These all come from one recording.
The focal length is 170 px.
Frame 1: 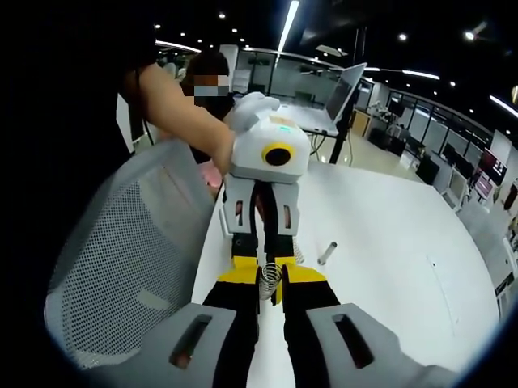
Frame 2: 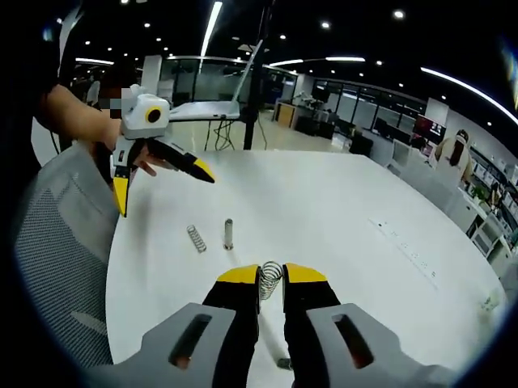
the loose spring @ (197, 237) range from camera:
26.0 cm
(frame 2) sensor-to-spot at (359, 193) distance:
52.4 cm
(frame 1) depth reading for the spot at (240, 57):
429.5 cm
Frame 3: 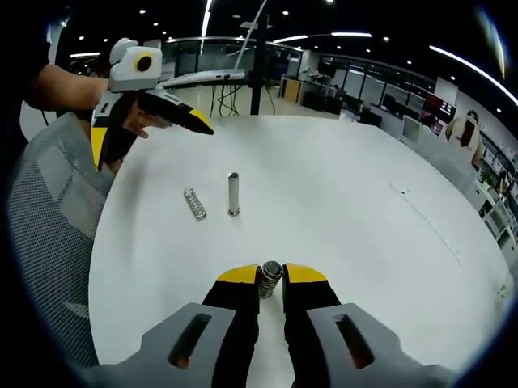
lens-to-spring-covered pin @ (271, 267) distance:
11.7 cm
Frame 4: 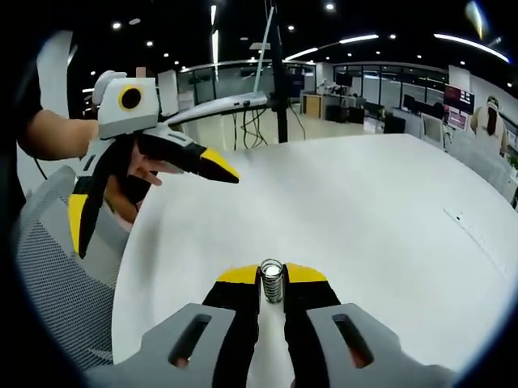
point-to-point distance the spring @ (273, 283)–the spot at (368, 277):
11.5 cm
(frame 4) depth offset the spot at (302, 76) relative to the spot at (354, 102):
66.1 cm
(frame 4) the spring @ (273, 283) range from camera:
11.4 cm
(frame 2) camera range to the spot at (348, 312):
4.8 cm
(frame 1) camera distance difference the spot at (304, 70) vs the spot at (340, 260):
404.3 cm
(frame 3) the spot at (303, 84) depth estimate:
429.4 cm
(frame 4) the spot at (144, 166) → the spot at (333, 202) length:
29.4 cm
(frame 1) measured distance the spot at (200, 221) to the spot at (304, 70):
572.7 cm
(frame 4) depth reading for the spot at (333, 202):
26.5 cm
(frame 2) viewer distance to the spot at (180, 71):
398.6 cm
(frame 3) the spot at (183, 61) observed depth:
363.6 cm
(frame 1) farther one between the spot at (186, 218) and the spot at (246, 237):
The spot at (186, 218)
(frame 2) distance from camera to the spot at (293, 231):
32.4 cm
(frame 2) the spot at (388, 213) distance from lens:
43.8 cm
